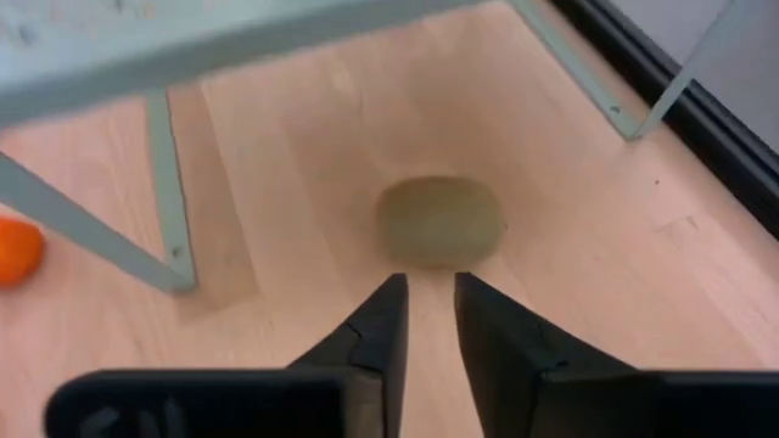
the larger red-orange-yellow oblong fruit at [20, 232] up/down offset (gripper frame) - down by 3.2cm
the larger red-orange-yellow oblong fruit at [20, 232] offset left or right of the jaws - left by 23.2cm
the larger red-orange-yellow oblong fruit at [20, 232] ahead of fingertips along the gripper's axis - 11.9cm
